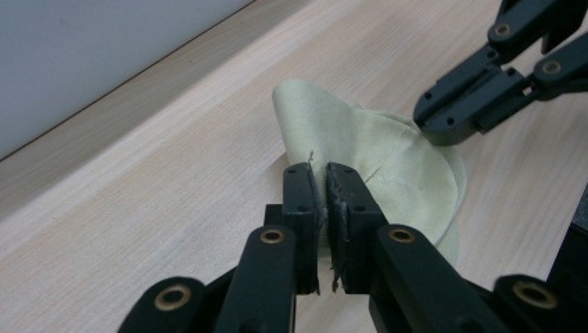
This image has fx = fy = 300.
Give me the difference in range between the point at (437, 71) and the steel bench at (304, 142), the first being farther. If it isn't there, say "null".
null
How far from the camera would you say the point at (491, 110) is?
about 12.1 cm
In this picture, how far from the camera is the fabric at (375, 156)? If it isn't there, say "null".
about 13.6 cm
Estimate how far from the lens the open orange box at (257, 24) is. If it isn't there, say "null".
null
